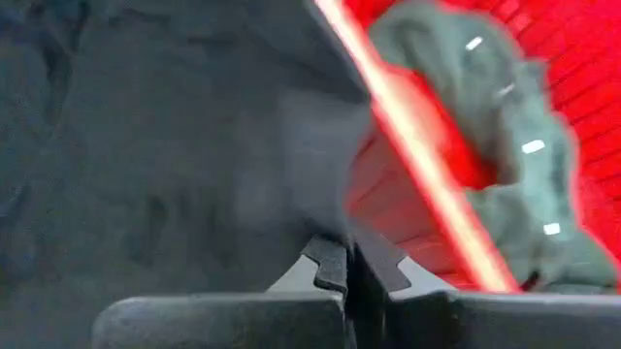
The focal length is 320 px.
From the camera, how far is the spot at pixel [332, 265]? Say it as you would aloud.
Sixty-nine millimetres.
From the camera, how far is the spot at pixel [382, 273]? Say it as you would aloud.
Sixty-six millimetres.
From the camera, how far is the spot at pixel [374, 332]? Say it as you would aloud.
Sixty-nine millimetres.
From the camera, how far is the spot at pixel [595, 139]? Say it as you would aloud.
Four hundred sixteen millimetres.
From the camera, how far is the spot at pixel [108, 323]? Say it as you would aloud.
Thirty-four millimetres.
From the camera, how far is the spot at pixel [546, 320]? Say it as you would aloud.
Thirty-four millimetres.
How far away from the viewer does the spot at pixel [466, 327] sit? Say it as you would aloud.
Thirty-five millimetres.
